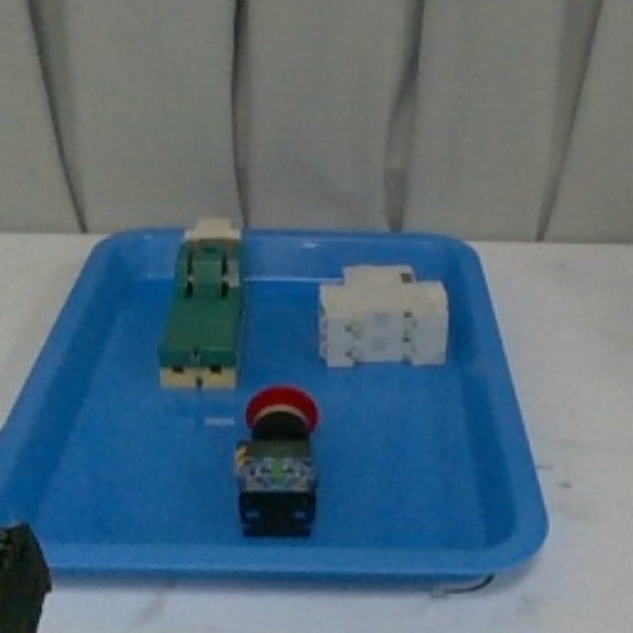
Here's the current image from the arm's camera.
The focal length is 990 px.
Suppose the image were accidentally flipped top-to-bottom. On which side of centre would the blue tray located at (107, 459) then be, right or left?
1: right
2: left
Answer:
2
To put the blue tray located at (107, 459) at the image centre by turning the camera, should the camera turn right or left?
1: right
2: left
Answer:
2
